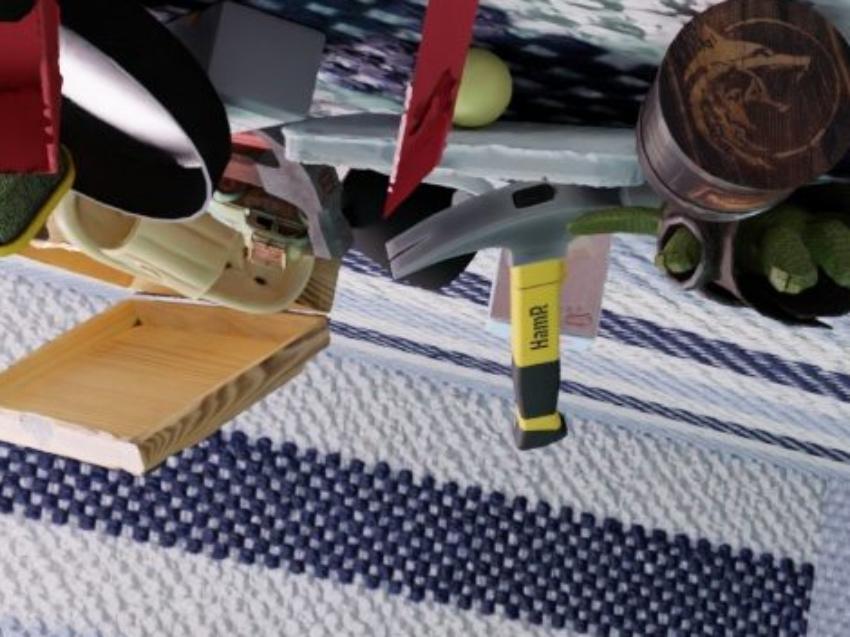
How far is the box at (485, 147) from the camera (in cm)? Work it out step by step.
Edges: (282, 138), (637, 161)
True size ≈ 19.4 cm
Apparent size = √((637 - 282)² + (161 - 138)²) = 356 px
Focal length ≈ 1660 px
Distance from the camera = focal length × true size / apparent size = 1660 × 19.4 / 356 = 90.5 cm
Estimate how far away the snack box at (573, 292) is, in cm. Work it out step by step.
Edges: (490, 292), (604, 292)
True size ≈ 8.3 cm
Apparent size = 604 - 490 = 114 px
Distance from the camera = focal length × true size / apparent size = 1660 × 8.3 / 114 = 120.9 cm
